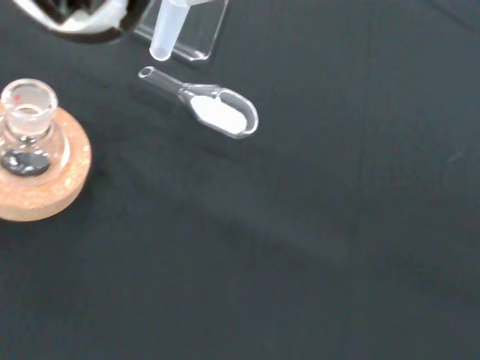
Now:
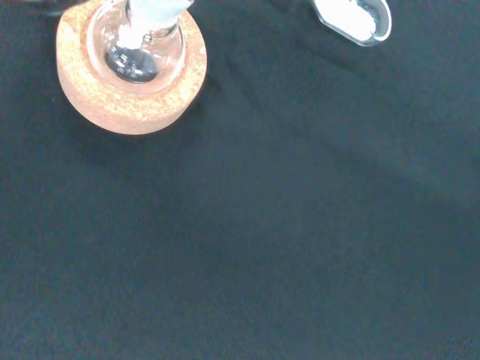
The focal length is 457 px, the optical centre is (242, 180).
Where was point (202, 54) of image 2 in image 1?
[86, 151]
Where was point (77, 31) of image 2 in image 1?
out of view
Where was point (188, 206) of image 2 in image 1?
[77, 280]
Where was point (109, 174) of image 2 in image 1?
[3, 256]
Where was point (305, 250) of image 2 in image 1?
[188, 313]
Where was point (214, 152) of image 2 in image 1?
[102, 232]
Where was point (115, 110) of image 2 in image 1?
[4, 201]
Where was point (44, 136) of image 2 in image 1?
out of view
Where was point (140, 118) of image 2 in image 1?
[27, 206]
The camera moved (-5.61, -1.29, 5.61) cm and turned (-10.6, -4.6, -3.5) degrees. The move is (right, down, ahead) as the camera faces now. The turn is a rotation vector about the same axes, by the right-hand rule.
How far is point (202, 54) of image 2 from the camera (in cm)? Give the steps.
Match in image 1: (86, 151)
Lens distortion: small
Without the rotation = (86, 151) rotated by (10.6, 4.6, 3.5) degrees = (127, 57)
Shift in x = 127 - 202 = -75 px
Pixels from centre = 127 - 242 = -115 px
Depth = (focal length · move right - pixels from centre · move ahead) / shift = (457 · (-5.61) - (-115) · 5.61) / (-75) = (-2563.77 - (-645.15)) / (-75) = -1918.62 / (-75) = 25.6 cm
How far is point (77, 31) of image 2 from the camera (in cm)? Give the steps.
Match in image 1: out of view, so can't triangulate
Estimated depth ≈ 23.3 cm
